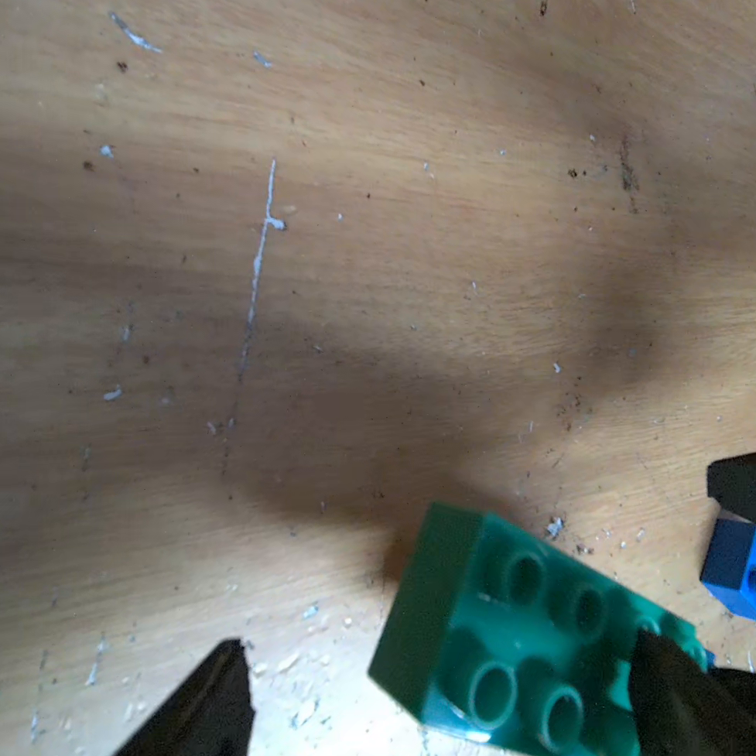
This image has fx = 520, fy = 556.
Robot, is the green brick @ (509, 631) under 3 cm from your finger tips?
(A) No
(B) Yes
B
